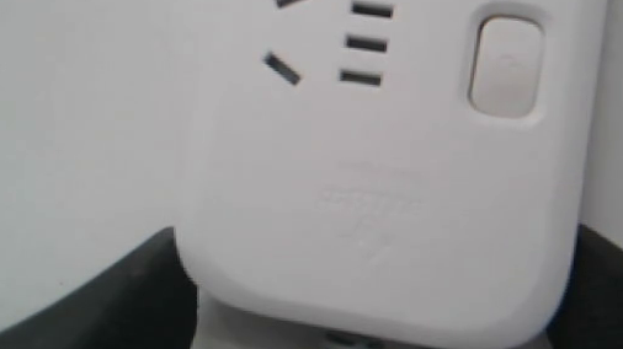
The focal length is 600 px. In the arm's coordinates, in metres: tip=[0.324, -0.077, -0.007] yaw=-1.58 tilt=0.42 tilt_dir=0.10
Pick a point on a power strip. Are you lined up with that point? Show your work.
Power strip: pixel (383, 173)
Where the gripper would land: (377, 293)
Error right in the image: about 0.001 m
Error up in the image: about 0.024 m
Image right, in the arm's axes = (cos(yaw), sin(yaw)) = (cos(-1.58), sin(-1.58)) = (-0.009, -1.000)
Image up, in the arm's axes = (-sin(yaw), cos(yaw)) = (1.000, -0.009)
Move = error right * image right + error up * image up = 0.001 * (-0.009, -1.000) + 0.024 * (1.000, -0.009) = (0.024, -0.001) m
New position = tip + move = (0.324, -0.077) + (0.024, -0.001) = (0.348, -0.078) m
Distance to move = sqrt(0.024^2 + (-0.001)^2) = 0.024 m
Lined up (within 0.02 m)? 0.024 >= 0.02, so no
